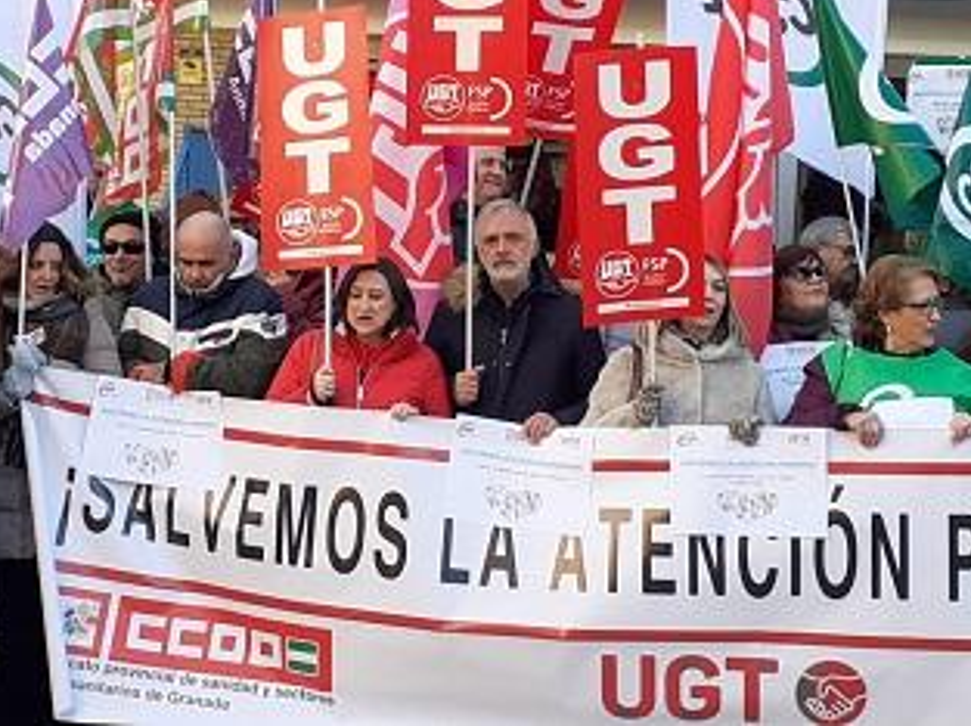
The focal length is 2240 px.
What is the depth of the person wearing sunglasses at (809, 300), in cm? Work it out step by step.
Edge pixels: (808, 246), (808, 341)
Real size: about 32.0 cm
Size in the image = 341 - 246 = 95 px
Depth = focal length * real size / size in the image = 2240 * 32.0 / 95 = 754.5 cm
